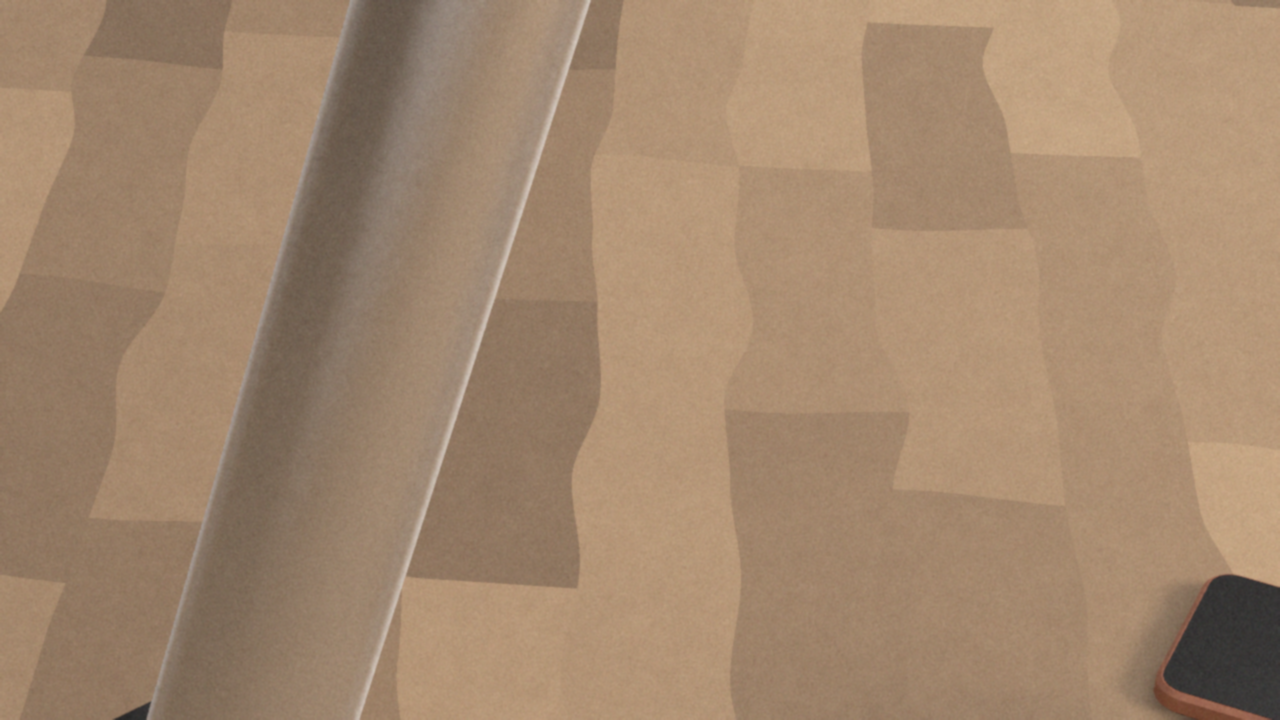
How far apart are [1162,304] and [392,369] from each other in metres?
0.61

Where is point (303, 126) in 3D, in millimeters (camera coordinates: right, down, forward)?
(-134, -93, 1324)

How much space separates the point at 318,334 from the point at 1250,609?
1.566 ft

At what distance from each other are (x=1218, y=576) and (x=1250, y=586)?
11mm

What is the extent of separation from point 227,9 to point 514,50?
2.570 feet

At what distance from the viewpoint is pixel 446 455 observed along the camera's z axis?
1.13 m

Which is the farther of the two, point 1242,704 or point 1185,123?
point 1185,123

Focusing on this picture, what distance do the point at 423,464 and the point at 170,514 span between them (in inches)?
16.25

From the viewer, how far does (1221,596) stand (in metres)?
1.07

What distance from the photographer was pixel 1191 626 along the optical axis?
3.466ft

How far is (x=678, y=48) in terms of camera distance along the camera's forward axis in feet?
4.58

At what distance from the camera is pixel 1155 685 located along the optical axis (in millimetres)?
1036

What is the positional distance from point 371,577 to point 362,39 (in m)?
0.12

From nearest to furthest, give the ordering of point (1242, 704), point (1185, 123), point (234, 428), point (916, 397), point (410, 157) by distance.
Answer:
point (410, 157) → point (234, 428) → point (1242, 704) → point (916, 397) → point (1185, 123)

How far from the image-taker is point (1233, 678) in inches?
40.74

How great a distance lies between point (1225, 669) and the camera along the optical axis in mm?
1038

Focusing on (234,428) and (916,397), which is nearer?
(234,428)

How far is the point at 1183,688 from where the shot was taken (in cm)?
102.9

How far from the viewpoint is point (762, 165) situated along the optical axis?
1.31m

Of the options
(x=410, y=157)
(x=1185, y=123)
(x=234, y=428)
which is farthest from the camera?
(x=1185, y=123)

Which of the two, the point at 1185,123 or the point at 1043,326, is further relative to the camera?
the point at 1185,123

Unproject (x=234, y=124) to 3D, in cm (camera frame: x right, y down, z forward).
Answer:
(-16.2, -9.4, 132.2)

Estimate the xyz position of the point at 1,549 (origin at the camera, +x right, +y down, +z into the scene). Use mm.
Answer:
(-207, 61, 1074)
